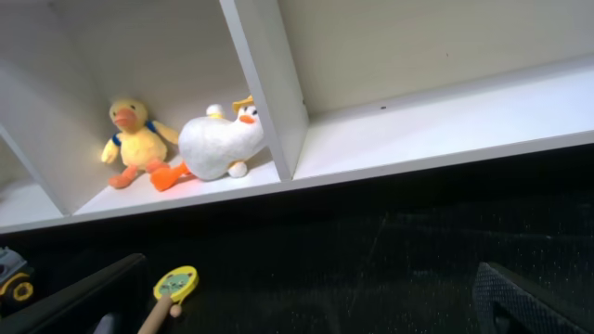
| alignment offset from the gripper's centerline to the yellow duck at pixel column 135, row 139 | 24.4 cm to the left; 10.0 cm down |
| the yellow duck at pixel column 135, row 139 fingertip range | 42.9 cm |
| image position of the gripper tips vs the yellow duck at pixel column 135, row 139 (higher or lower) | lower |
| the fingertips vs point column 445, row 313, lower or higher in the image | higher |
